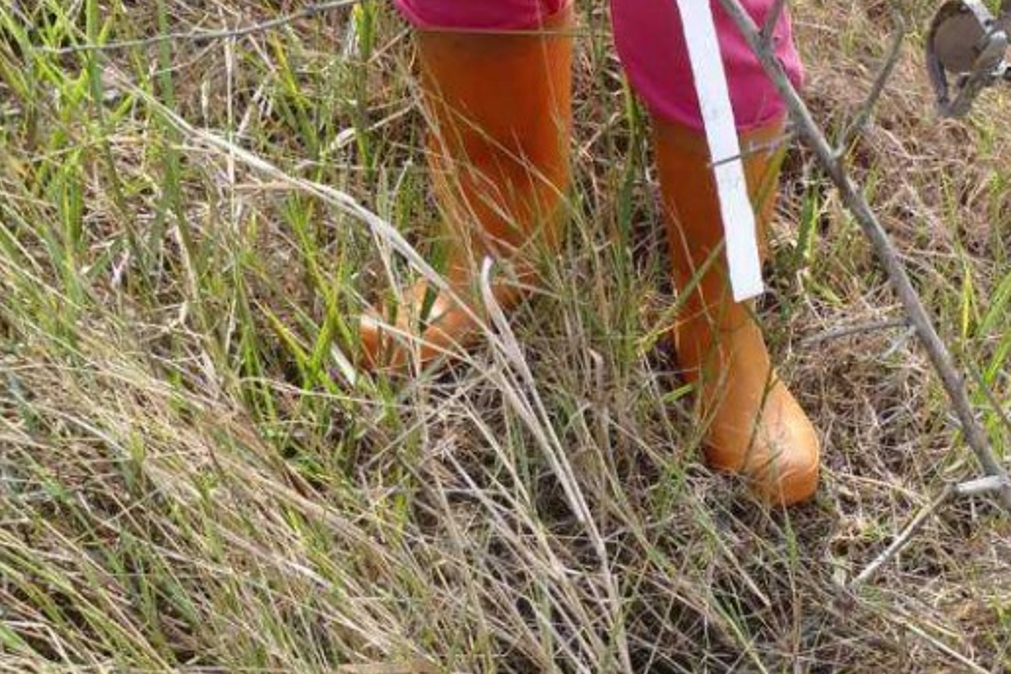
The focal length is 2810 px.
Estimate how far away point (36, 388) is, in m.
2.027
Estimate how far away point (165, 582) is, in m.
1.959
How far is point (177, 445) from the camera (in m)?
1.958
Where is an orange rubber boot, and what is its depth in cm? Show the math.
Location: (731, 325)
Edges: (688, 128), (772, 505)
Apparent size = √((772 − 688)² + (505 − 128)²) = 386 px
Physical size ≈ 32.2 cm
Depth = focal length × physical size ÷ apparent size = 2810 × 32.2 ÷ 386 = 234.4 cm
